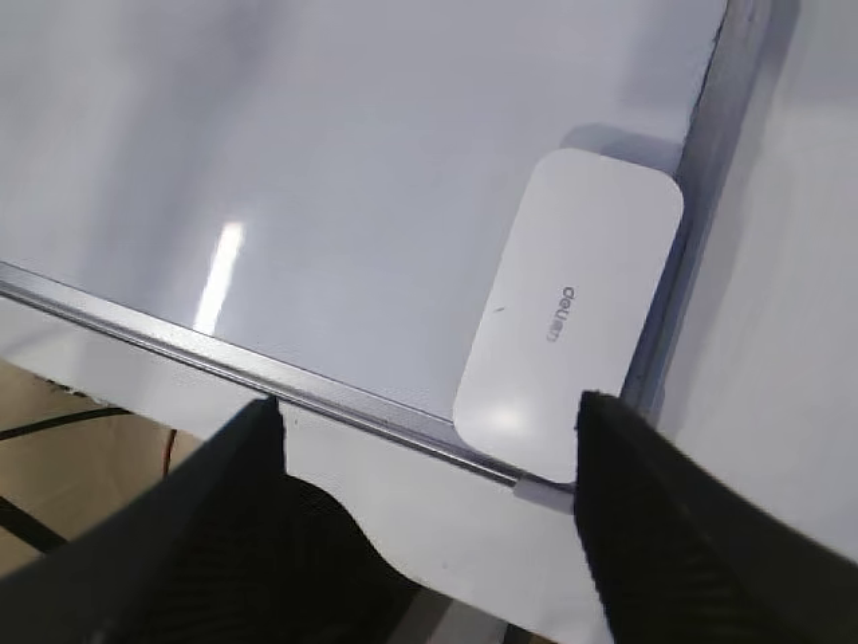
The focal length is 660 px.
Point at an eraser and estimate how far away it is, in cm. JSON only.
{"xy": [571, 314], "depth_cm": 25.4}
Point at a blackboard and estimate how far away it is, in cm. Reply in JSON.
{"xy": [374, 161], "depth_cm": 31.8}
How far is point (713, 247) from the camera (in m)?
0.28
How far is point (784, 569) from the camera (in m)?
0.07
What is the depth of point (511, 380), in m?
0.26
